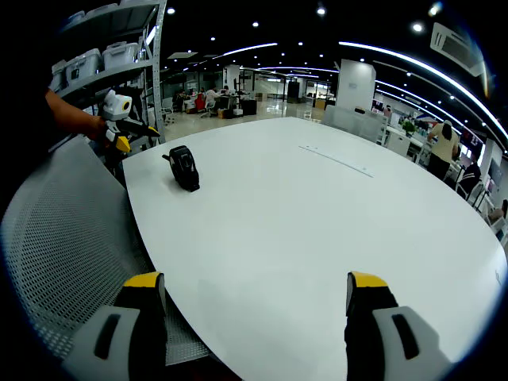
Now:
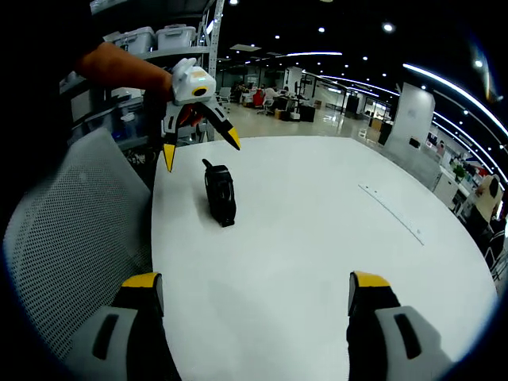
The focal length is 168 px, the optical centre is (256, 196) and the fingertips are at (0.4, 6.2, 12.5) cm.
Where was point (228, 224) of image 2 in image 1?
[195, 189]
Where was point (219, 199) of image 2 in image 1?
[184, 169]
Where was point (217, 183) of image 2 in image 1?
[180, 158]
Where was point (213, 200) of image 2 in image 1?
[178, 172]
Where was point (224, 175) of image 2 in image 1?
[184, 151]
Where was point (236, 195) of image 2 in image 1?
[197, 171]
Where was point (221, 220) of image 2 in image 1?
[189, 187]
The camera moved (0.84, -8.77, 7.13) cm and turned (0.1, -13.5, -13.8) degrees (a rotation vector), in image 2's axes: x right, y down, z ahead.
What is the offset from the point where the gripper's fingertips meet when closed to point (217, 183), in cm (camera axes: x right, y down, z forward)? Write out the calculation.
In image 1: (180, 158)
Lens distortion: too large to triangulate
Estimated depth ≈ 28.3 cm
Right of the camera ≈ -6.8 cm
Down from the camera ≈ -2.2 cm
From the fingertips = (right, down, depth) − fingertips = (-6.8, -2.2, 28.3) − (0.4, 6.2, 12.5) = (-7.2, -8.4, 15.8) cm
Between the fingers? no
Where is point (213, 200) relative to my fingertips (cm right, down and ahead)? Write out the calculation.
In image 1: (178, 172)
Lens distortion: too large to triangulate
Estimated depth ≈ 29.8 cm
Right of the camera ≈ -7.9 cm
Down from the camera ≈ 0.7 cm
From the fingertips = (right, down, depth) − fingertips = (-7.9, 0.7, 29.8) − (0.4, 6.2, 12.5) = (-8.3, -5.5, 17.3) cm
Between the fingers? no
